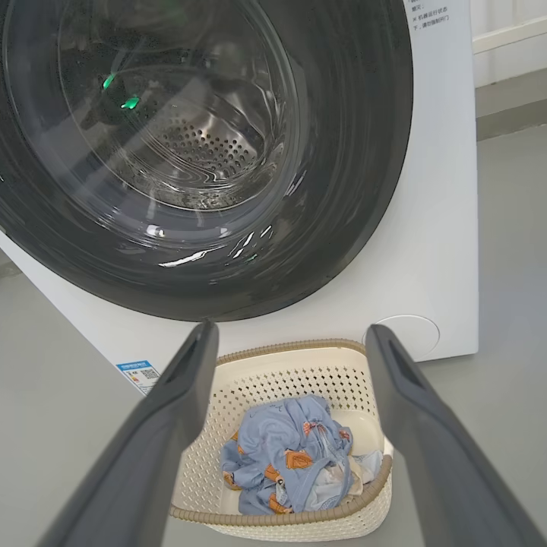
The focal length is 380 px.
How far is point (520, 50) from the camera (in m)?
1.04
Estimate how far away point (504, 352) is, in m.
0.53
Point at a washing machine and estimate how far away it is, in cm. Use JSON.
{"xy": [204, 153], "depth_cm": 43.9}
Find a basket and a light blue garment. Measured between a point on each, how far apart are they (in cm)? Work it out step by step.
Basket: pixel (319, 367), depth ≈ 51.7 cm
Light blue garment: pixel (289, 424), depth ≈ 49.7 cm
Gap in the image plane ≈ 8.2 cm
Depth gap = 51.7 − 49.7 = 2.0 cm
Distance = √(gap in the image plane² + depth gap²) = √(8.2² + 2.0²) = 8.4 cm
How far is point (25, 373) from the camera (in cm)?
90.4
